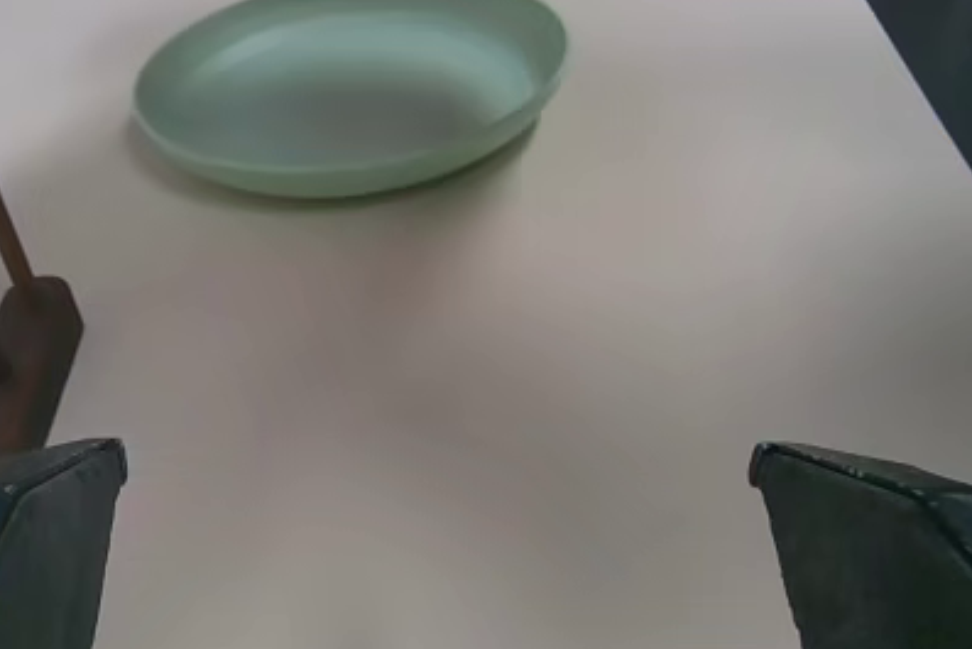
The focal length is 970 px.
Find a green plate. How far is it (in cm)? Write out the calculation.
Pixel: (353, 79)
Endpoints: (132, 104), (562, 68)
Size in the image = sqrt((562 - 132)^2 + (104 - 68)^2) = 432 px
Physical size: about 18.2 cm
Depth = focal length * physical size / size in the image = 970 * 18.2 / 432 = 40.9 cm
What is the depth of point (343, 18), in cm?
48.6
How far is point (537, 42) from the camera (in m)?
0.422
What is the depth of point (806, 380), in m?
0.280
